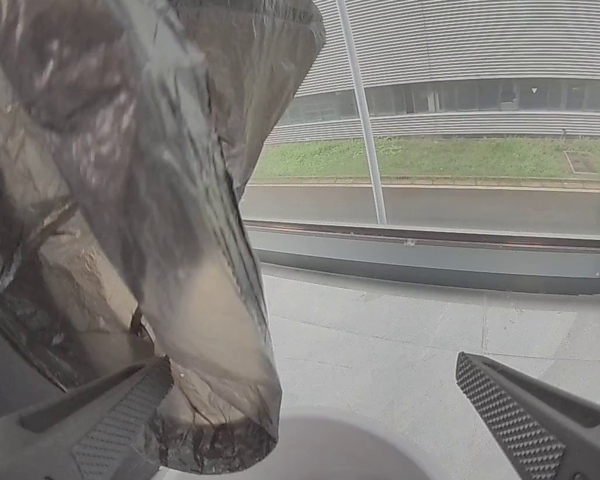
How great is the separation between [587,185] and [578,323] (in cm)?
21.8

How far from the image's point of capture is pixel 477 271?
1.487ft

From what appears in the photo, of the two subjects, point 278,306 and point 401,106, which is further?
point 278,306

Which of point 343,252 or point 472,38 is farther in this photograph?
point 343,252

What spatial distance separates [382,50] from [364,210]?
11.92 inches

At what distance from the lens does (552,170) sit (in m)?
0.380

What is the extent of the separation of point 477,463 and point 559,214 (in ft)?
1.340

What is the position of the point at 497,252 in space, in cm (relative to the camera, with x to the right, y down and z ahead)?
(33.5, 2.7, 46.1)

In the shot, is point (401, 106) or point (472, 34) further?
point (401, 106)

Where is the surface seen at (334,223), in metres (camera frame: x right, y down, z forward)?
(0.073, -0.035, 0.639)

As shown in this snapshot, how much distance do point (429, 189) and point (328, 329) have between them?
0.301 meters

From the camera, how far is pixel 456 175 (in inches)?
18.30

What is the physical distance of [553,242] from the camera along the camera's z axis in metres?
0.427

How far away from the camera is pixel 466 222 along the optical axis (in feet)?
1.676

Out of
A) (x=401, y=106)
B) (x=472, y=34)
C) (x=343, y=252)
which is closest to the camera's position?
(x=472, y=34)

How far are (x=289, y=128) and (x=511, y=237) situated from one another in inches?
17.69

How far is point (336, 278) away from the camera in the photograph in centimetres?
59.9

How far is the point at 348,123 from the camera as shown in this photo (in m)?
0.488

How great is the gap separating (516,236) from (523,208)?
0.052m

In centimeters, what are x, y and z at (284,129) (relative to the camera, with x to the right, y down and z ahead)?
(-3.1, -20.8, 55.1)

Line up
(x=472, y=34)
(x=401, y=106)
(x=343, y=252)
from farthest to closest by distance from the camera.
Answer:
(x=343, y=252), (x=401, y=106), (x=472, y=34)

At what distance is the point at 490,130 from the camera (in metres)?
0.389

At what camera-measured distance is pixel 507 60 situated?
31.4 centimetres
